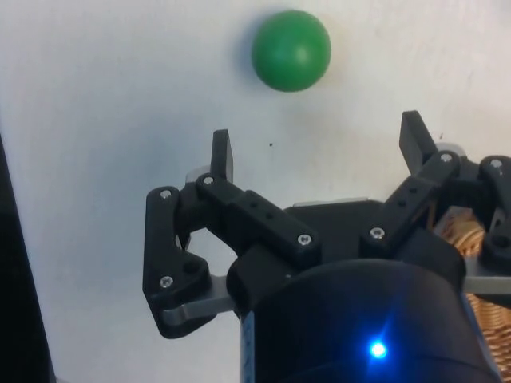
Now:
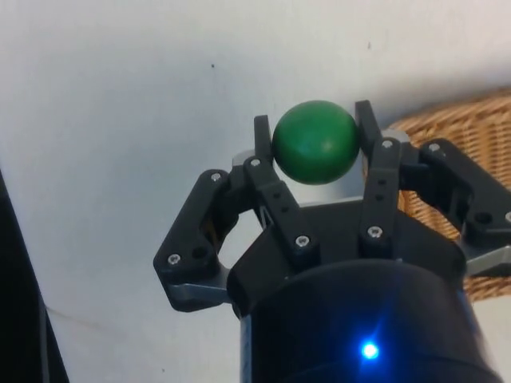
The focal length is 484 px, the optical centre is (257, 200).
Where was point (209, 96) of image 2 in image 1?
[262, 174]
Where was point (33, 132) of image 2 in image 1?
[66, 198]
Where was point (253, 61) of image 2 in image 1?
[315, 144]
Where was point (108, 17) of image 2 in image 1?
[166, 92]
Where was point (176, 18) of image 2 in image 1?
[240, 98]
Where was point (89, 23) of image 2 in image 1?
[144, 97]
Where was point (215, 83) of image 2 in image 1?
[270, 163]
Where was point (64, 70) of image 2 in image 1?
[109, 141]
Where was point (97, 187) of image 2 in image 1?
[127, 255]
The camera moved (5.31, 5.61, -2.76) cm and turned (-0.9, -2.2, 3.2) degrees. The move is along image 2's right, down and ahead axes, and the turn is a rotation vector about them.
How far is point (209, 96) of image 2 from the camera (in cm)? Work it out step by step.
In image 1: (262, 174)
Lens distortion: small
Without the rotation = (262, 174) rotated by (0.9, 2.2, -3.2) degrees = (279, 166)
Disparity in x = 279 - 209 = 70 px
Pixels from centre = 279 - 257 = 22 px
Depth = (focal length * move right - pixels from centre * move ahead) / disparity = (484 * 5.31 - 22 * (-2.76)) / 70 = (2570.04 - (-60.72)) / 70 = 2630.76 / 70 = 37.6 cm
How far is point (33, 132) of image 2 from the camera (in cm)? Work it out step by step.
In image 1: (66, 198)
Lens distortion: small
Without the rotation = (66, 198) rotated by (0.9, 2.2, -3.2) degrees = (87, 200)
Disparity in y = 200 - 132 = 68 px
Pixels from centre = 200 - 200 = 0 px
Depth = (focal length * move down - pixels from centre * move ahead) / disparity = (484 * 5.61 - 0 * (-2.76)) / 68 = (2715.24 - 0) / 68 = 2715.24 / 68 = 39.9 cm
